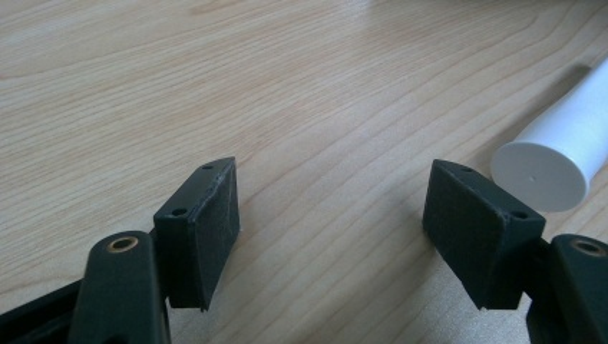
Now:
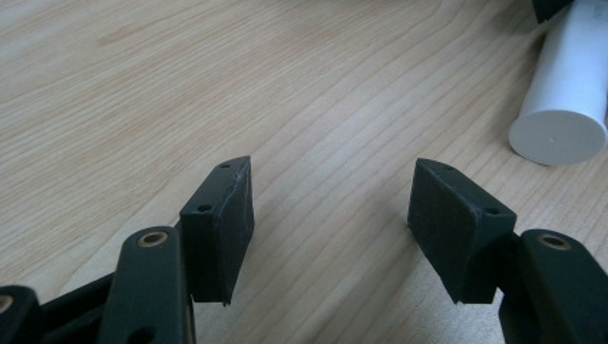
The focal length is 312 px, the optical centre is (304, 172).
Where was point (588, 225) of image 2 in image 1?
out of view
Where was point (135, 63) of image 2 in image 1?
[225, 36]
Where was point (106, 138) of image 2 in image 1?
[195, 103]
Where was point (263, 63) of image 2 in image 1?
[352, 52]
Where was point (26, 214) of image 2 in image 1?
[115, 165]
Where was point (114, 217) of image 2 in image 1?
hidden
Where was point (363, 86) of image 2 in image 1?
[454, 89]
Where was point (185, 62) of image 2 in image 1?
[275, 41]
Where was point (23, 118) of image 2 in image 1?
[116, 73]
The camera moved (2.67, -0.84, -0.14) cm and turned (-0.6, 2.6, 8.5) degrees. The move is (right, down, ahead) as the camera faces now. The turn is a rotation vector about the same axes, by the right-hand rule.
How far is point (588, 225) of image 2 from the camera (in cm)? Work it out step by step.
Match in image 1: out of view, so can't triangulate
Depth ~ 10.8 cm
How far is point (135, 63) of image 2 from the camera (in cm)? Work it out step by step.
Match in image 1: (225, 36)
Lens distortion: small
Corrected for the turn = (225, 36) rotated by (0.6, -2.6, -8.5) degrees = (189, 45)
Shift in x = 189 - 135 = 54 px
Pixels from centre = 189 - 304 = -115 px
Depth = (focal length * move right - pixels from centre * move ahead) / shift = (312 * 2.67 - (-115) * (-0.14)) / 54 = (833.04 - 16.1) / 54 = 816.94 / 54 = 15.1 cm
